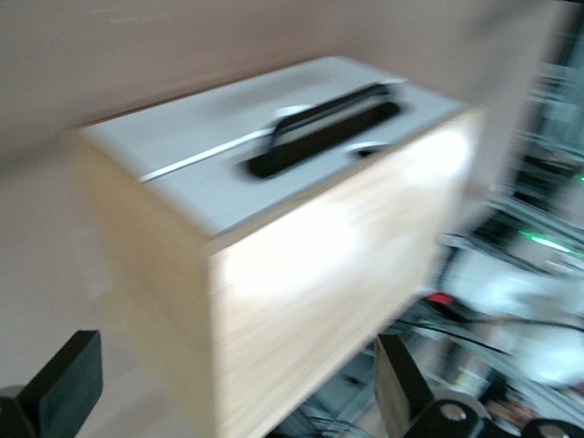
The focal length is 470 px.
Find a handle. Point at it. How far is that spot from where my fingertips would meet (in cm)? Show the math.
Where the fingertips would meet: pixel (240, 341), depth ≈ 16.4 cm
Handle: pixel (278, 157), depth ≈ 35.6 cm
Ahead = object depth - fingertip depth = 35.6 - 16.4 = 19.2 cm
Right of the fingertips ≈ 1.7 cm
Down from the fingertips ≈ -6.9 cm
Straight-line distance = √(ahead² + right² + down²) = √(19.2² + 1.7² + (-6.9)²) = 20.5 cm
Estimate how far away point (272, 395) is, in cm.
41.2
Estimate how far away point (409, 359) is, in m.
0.131
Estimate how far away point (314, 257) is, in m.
0.365
